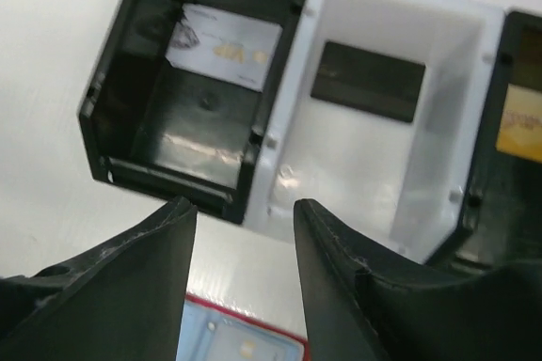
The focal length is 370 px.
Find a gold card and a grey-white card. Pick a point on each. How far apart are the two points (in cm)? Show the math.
Gold card: pixel (527, 112), depth ≈ 29.2 cm
Grey-white card: pixel (224, 38), depth ≈ 31.6 cm
Offset across the image ≈ 25.2 cm
Depth offset = 31.6 − 29.2 = 2.4 cm
Distance = √(offset across the image² + depth offset²) = √(25.2² + 2.4²) = 25.3 cm
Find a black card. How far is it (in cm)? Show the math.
Pixel: (368, 78)
Edge pixels: (318, 68), (419, 94)
Span in the image = √((419 − 318)² + (94 − 68)²) = 104 px
True span ≈ 8.6 cm
Distance = focal length × true span ÷ span in the image = 370 × 8.6 ÷ 104 = 30.6 cm
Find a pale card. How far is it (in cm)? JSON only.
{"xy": [233, 356], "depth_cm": 28.1}
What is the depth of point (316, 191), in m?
0.299
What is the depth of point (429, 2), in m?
0.238
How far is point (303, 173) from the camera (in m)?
0.302
